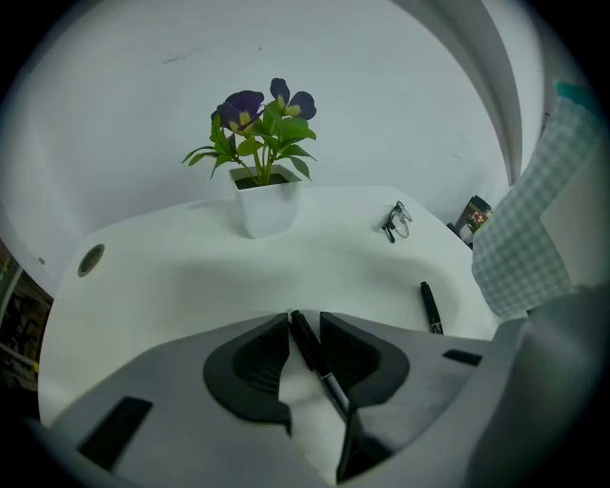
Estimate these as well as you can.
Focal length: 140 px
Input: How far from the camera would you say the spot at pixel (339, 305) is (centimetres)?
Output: 12.0 cm
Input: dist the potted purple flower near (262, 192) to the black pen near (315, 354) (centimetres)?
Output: 14.4 cm
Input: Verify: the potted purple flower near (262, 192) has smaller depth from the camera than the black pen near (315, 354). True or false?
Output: false
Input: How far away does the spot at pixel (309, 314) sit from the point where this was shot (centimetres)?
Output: 11.2 cm
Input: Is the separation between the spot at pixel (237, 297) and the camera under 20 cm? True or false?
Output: true
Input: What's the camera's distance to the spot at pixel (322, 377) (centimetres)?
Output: 8.2 cm
